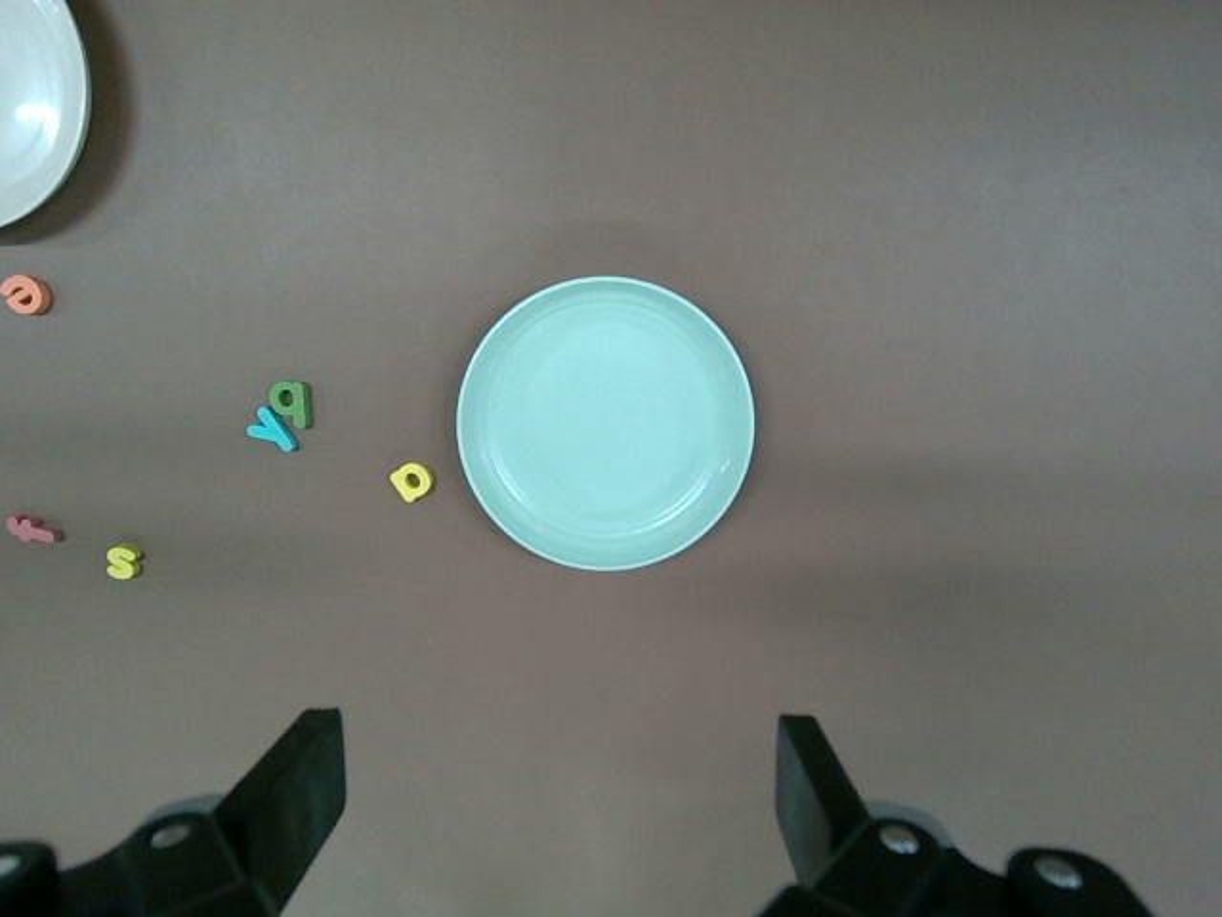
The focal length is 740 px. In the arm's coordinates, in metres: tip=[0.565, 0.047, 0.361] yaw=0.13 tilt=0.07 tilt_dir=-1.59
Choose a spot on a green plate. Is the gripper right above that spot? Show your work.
Green plate: pixel (608, 411)
Where the gripper would land: (600, 451)
Gap right in the image ≈ 0.006 m
Gap up in the image ≈ 0.028 m
Image right, in the arm's axes = (cos(yaw), sin(yaw)) = (cos(0.13), sin(0.13)) = (0.992, 0.130)
Image up, in the arm's axes = (-sin(yaw), cos(yaw)) = (-0.130, 0.992)
Move = gap right × image right + gap up × image up = 0.006 × (0.992, 0.130) + 0.028 × (-0.130, 0.992) = (0.002, 0.029) m
New position = tip + move = (0.565, 0.047) + (0.002, 0.029) = (0.567, 0.076) m
Distance to move = √(0.002² + 0.029²) = 0.029 m
Lined up (within 0.02 m)? 0.029 ≥ 0.02, so no
